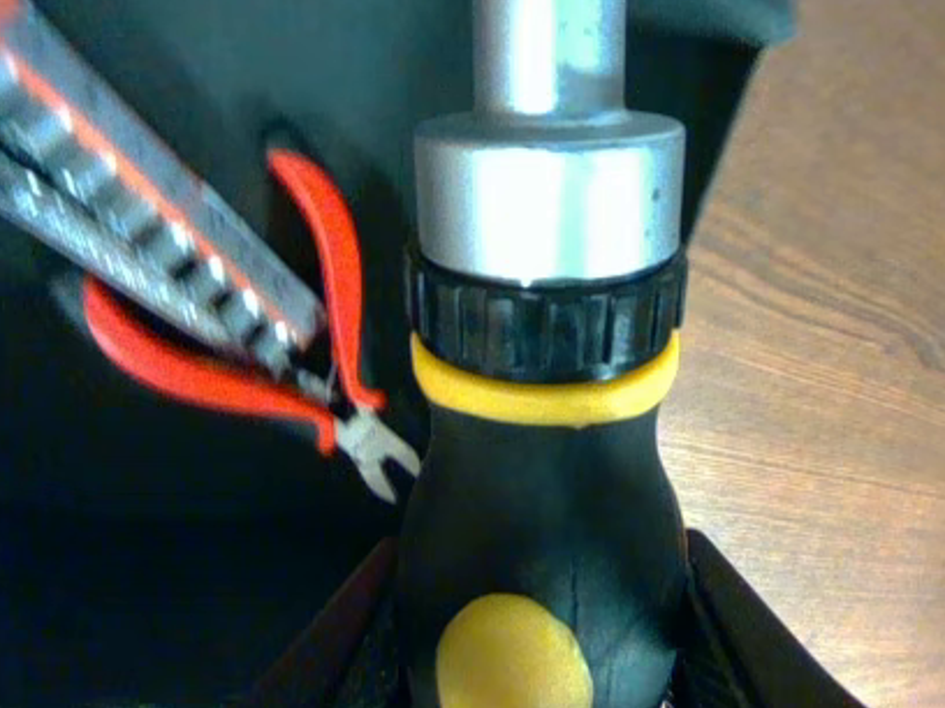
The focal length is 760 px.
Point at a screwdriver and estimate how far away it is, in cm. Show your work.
Pixel: (543, 579)
Opposite edges: (411, 305), (682, 305)
Apparent span = 682 − 411 = 271 px
Real span ≈ 2.7 cm
Distance from the camera = focal length × real span ÷ apparent span = 760 × 2.7 ÷ 271 = 7.6 cm
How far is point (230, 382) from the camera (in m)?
0.20
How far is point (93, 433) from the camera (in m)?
0.20
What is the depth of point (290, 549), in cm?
23.5
